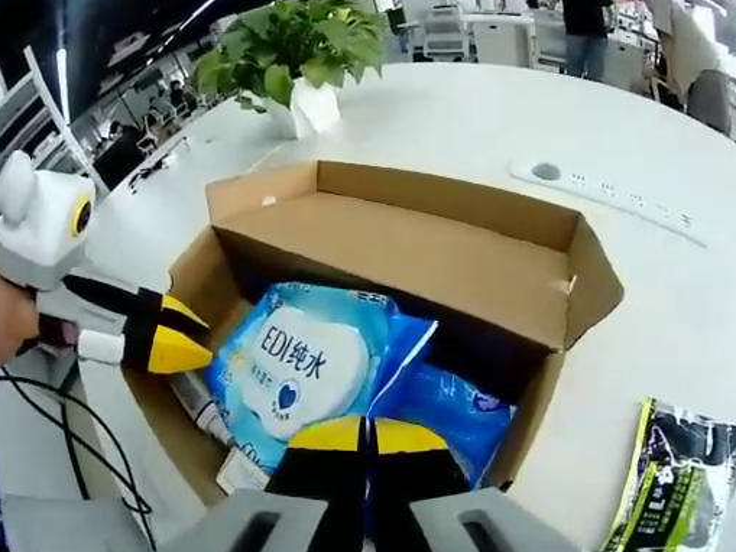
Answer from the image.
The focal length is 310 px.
Operator: distance from camera to the open cardboard shoe box located at x=394, y=231 in mm? Answer in JSON.
Robot: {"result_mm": 241}
Operator: For this image, determine the depth of the potted plant located at x=294, y=38. Give it in mm. Answer in JSON.
Robot: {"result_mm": 385}
Operator: I'd like the distance from the camera to the spot at pixel x=394, y=107. Give it in mm. Answer in JSON.
Robot: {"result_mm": 565}
Operator: As seen in the photo, which lies farther from the camera: the white power strip located at x=597, y=197 or the spot at pixel x=359, y=392? Answer in JSON.
Robot: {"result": "white power strip located at x=597, y=197"}
Operator: Looking at this photo, is the spot at pixel x=411, y=194 farther from the camera than the spot at pixel x=271, y=490? Answer in JSON.
Robot: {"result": true}
